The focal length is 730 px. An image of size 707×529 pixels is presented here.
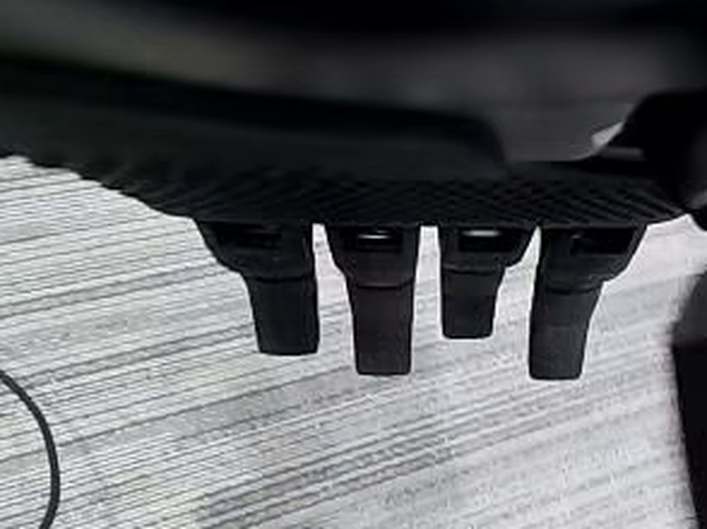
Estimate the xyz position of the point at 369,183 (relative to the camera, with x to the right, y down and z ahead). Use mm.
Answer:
(2, -9, 84)

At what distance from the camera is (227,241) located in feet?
0.418

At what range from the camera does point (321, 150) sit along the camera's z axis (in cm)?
7.2

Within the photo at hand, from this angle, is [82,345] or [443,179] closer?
[443,179]

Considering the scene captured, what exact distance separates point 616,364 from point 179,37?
62.5cm

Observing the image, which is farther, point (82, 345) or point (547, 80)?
point (82, 345)

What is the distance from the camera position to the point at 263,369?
0.616m

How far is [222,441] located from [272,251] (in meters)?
0.506

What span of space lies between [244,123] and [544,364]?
138 mm

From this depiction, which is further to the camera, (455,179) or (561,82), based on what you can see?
(455,179)

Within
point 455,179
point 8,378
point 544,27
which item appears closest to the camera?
point 544,27

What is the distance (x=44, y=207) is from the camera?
0.626 metres

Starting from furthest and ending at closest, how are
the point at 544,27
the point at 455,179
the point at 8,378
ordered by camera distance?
the point at 8,378
the point at 455,179
the point at 544,27

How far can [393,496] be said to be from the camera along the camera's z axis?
0.585 metres

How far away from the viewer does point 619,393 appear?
0.618 metres

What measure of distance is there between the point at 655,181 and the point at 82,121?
55mm

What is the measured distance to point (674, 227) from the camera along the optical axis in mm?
646

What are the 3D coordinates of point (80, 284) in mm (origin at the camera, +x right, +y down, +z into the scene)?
(-206, 17, 615)

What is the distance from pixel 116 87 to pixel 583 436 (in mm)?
609

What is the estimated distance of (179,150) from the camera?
7.5 cm

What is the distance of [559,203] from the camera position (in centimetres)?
8.6

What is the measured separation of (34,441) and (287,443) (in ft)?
0.606

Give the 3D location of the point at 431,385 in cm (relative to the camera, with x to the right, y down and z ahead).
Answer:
(6.5, 10.1, 59.9)
